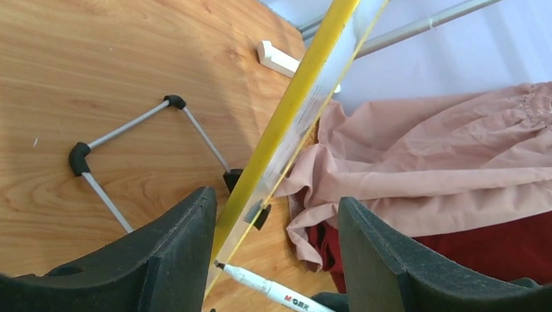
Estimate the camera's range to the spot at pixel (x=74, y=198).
10.8 in
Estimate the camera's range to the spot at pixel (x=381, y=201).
20.6 in
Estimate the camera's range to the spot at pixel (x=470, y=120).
26.6 in
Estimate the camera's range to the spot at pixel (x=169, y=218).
4.4 in
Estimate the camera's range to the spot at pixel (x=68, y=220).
10.4 in
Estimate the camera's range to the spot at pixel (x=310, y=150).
22.0 in
